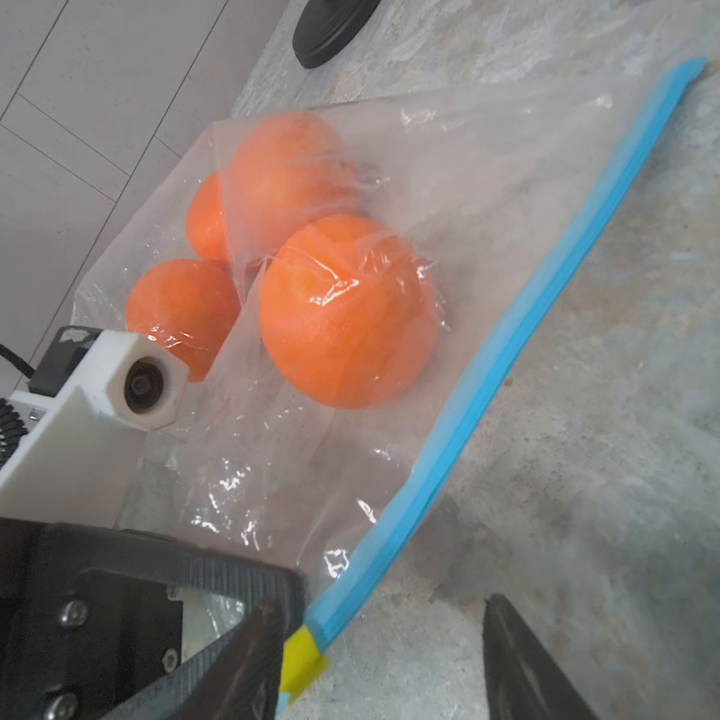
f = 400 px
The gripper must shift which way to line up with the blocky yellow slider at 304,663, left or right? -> left
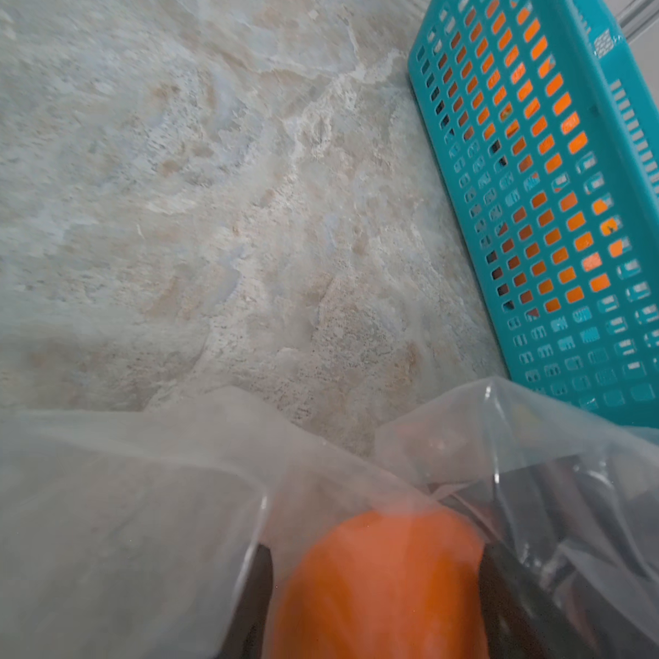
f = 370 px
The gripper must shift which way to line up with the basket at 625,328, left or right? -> right
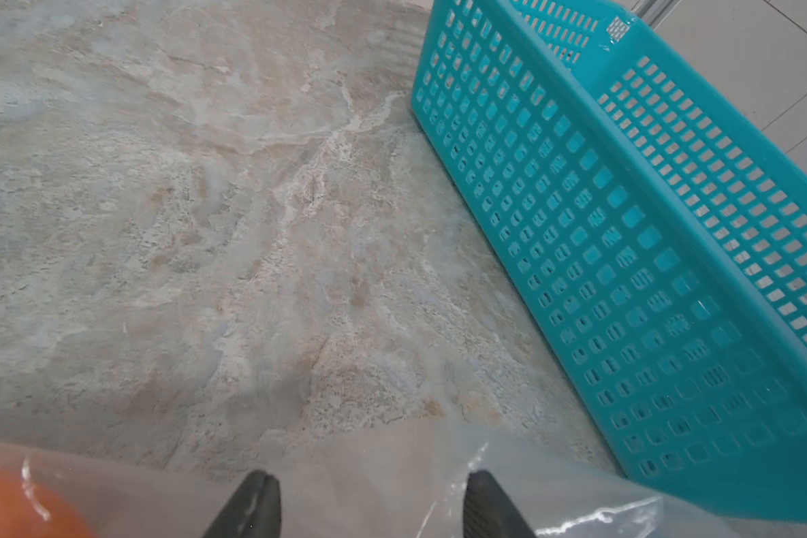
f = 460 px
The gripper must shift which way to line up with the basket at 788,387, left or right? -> right
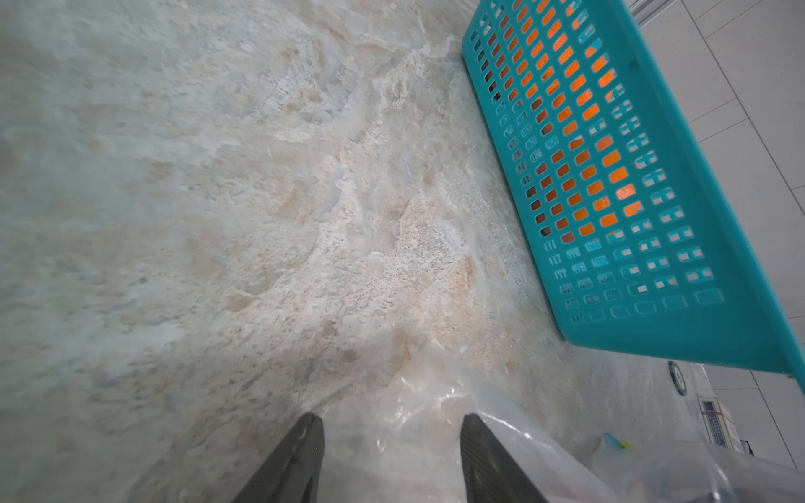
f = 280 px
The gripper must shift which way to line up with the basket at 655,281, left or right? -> right
